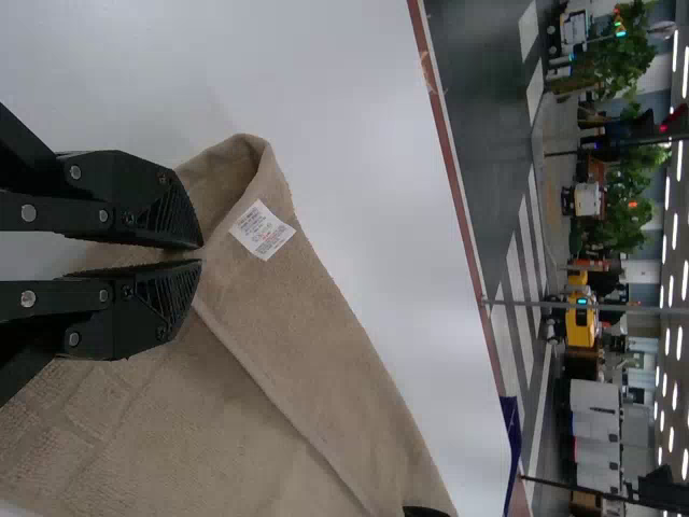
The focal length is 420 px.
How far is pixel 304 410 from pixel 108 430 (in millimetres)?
143

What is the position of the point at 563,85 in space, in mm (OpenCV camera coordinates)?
(4000, -3072, 7623)

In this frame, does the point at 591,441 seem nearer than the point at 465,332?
No

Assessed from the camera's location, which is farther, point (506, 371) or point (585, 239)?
point (585, 239)

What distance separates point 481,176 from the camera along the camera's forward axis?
3885mm

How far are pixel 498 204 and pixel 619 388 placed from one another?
5.50 metres

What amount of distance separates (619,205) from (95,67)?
1163.5cm

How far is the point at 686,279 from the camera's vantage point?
8655mm

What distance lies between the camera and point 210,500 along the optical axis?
24.8cm

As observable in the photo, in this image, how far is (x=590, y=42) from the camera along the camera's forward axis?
25.838 ft

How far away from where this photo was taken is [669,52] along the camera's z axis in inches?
361.55

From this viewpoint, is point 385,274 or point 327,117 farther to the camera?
point 385,274

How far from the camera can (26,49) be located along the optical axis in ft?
0.58

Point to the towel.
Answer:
(313, 334)

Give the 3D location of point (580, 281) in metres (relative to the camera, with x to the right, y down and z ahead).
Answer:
(4.666, 0.538, 8.267)

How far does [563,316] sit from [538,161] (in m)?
2.59

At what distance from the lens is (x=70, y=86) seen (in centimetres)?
19.2

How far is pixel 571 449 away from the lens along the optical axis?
8.07 metres
